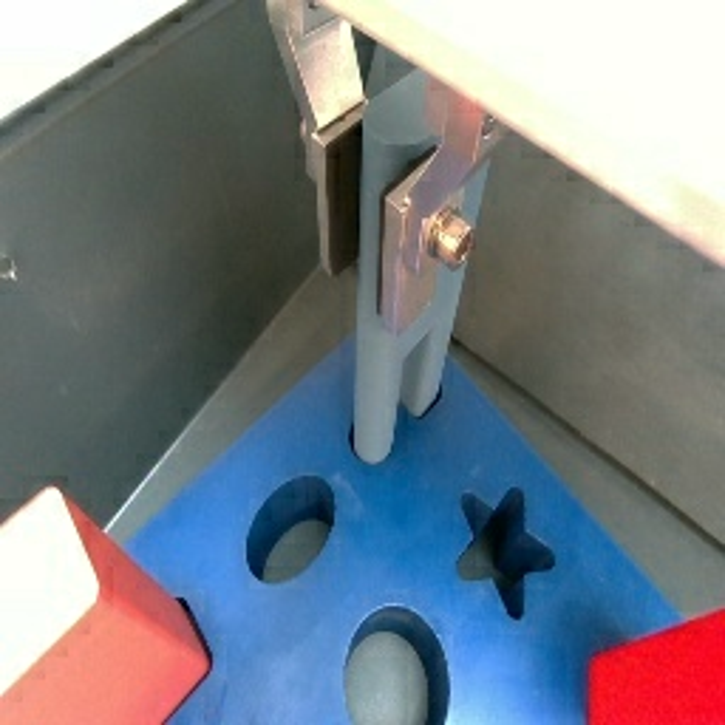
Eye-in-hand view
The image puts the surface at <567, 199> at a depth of 26.5 cm.
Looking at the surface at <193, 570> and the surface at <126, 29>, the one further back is the surface at <126, 29>.
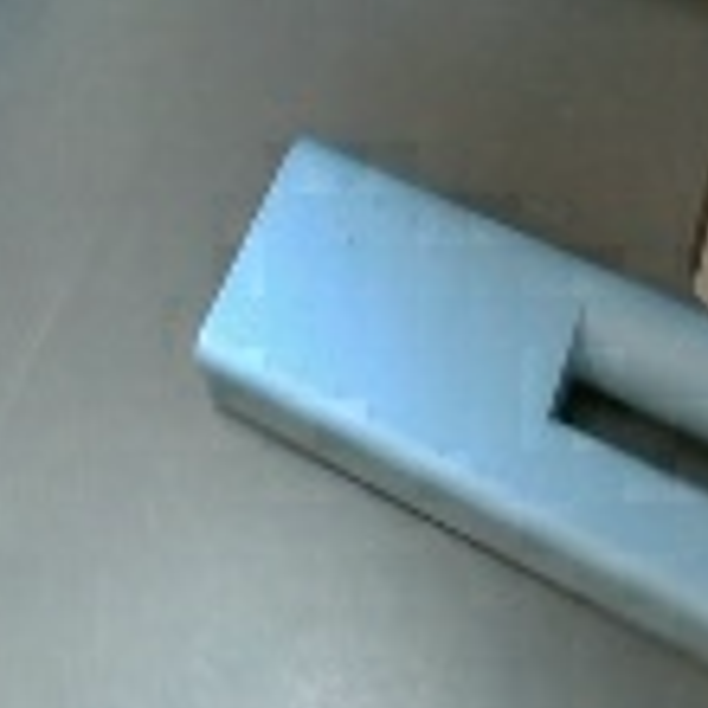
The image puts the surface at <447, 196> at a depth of 25.3 cm.
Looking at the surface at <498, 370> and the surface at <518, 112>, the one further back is the surface at <518, 112>.
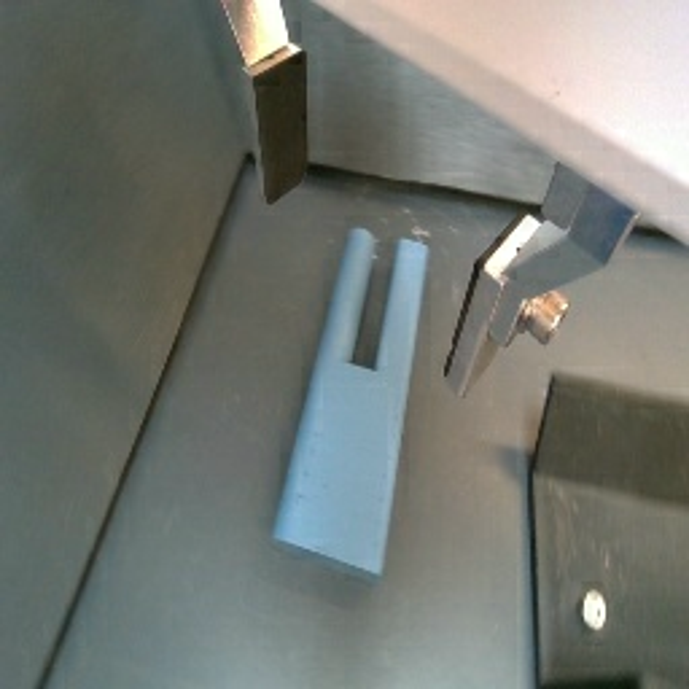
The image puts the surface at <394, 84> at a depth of 29.1 cm.
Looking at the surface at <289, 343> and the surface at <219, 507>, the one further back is the surface at <289, 343>.
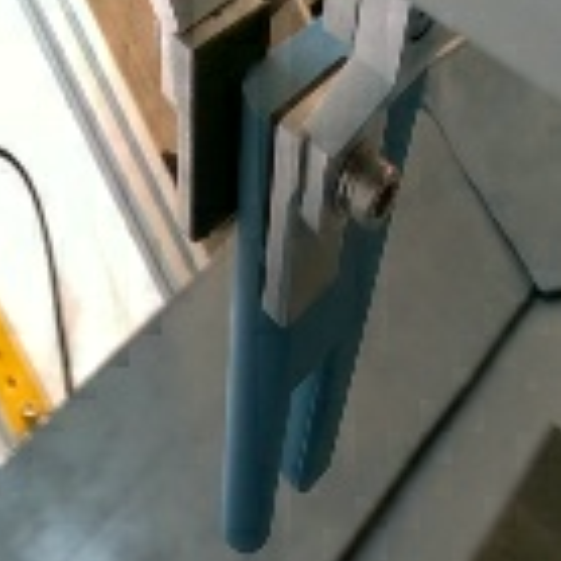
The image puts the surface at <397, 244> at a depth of 54.0 cm.
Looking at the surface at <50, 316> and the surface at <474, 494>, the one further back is the surface at <50, 316>.
